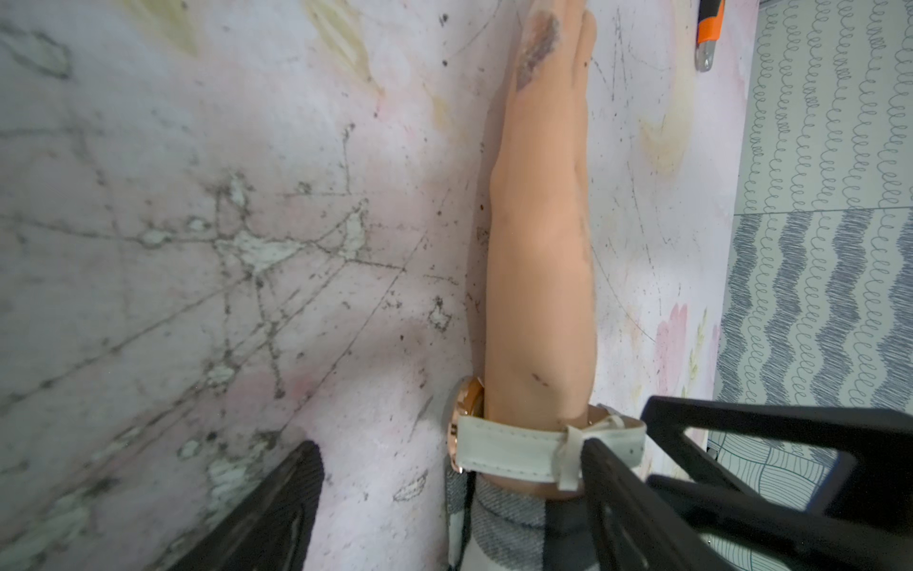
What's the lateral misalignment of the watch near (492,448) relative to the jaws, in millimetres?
13 mm to the right
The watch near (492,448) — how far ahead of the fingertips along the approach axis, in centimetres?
0.6 cm
